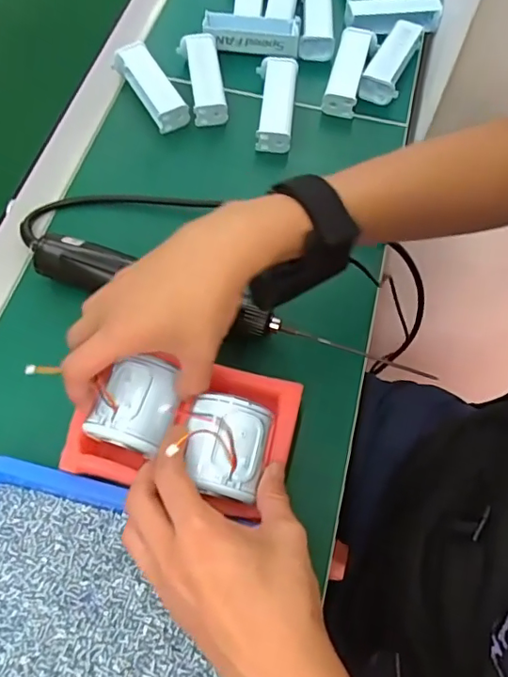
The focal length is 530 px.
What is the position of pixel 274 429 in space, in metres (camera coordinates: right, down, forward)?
(0.013, 0.058, 0.345)

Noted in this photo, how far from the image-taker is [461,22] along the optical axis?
579 mm

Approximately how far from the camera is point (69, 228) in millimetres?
461

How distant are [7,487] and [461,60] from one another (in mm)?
489

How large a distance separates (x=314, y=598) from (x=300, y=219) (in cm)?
19.6

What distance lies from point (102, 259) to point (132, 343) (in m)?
0.141

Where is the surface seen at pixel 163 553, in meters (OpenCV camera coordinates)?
(-0.047, 0.111, 0.280)

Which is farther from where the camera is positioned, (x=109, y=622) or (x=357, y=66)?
(x=357, y=66)

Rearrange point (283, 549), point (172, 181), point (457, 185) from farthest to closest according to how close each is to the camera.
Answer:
point (172, 181)
point (457, 185)
point (283, 549)

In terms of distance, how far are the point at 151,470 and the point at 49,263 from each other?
0.210 m

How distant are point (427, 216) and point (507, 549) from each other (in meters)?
0.217

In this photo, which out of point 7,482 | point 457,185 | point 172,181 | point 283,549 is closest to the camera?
point 283,549

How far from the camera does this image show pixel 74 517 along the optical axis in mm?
363

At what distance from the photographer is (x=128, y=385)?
340 millimetres

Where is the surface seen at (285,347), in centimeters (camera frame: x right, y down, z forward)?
(2.4, 0.6, 41.1)

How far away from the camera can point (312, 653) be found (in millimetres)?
248

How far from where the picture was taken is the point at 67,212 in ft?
1.544

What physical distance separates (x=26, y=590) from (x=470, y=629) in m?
0.285

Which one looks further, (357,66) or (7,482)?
(357,66)

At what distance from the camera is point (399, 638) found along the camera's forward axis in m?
0.393

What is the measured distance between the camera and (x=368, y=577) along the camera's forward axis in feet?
1.525

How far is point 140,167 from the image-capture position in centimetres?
53.8

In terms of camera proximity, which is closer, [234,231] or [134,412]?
[234,231]
